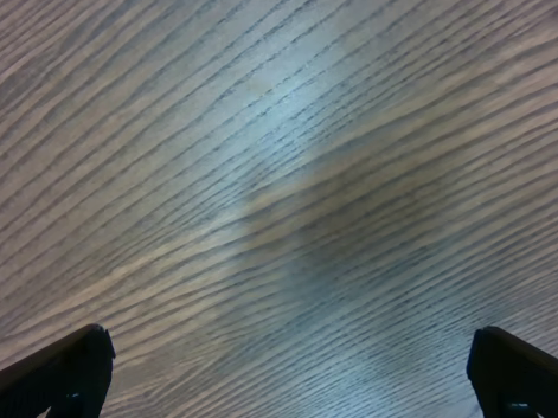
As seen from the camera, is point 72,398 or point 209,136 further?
point 209,136

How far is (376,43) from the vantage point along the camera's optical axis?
0.606 ft

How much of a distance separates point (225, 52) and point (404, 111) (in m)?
0.095

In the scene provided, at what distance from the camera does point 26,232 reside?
22.6 cm

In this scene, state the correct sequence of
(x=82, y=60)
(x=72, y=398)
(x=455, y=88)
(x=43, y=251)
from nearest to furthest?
(x=72, y=398), (x=455, y=88), (x=82, y=60), (x=43, y=251)

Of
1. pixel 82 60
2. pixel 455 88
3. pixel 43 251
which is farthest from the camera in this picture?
pixel 43 251

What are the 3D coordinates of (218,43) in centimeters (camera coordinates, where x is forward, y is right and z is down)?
(19.4, -3.0, -8.4)

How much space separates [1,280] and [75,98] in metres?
0.119

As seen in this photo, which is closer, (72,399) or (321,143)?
(72,399)

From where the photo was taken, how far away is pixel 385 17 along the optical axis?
0.597ft

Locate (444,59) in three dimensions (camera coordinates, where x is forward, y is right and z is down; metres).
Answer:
(0.182, 0.080, -0.072)

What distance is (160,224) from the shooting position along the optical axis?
215 mm

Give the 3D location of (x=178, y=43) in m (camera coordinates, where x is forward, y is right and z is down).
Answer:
(0.197, -0.051, -0.085)

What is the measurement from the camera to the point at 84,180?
216 millimetres

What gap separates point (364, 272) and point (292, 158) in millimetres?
73

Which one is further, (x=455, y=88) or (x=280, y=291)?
(x=280, y=291)

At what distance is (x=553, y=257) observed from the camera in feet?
0.631

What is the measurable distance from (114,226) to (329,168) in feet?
0.408

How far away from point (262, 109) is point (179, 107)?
4.4 cm

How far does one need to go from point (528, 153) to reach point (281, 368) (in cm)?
17.5

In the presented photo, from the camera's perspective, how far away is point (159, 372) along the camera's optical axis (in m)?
0.232

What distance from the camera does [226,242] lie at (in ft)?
0.696

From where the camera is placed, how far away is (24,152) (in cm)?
21.7
